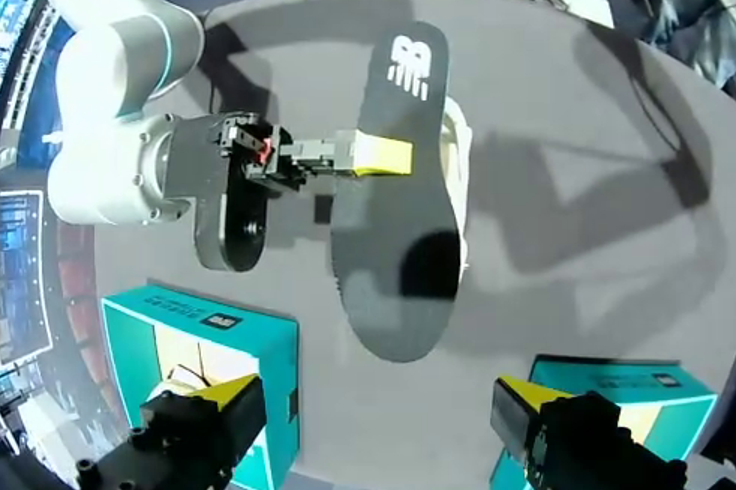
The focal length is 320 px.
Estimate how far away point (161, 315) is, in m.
0.406
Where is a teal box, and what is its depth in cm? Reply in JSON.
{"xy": [234, 346], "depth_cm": 37.2}
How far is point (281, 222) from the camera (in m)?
0.481
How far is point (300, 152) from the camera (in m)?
0.188
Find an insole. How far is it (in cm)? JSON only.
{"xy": [394, 234], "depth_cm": 21.1}
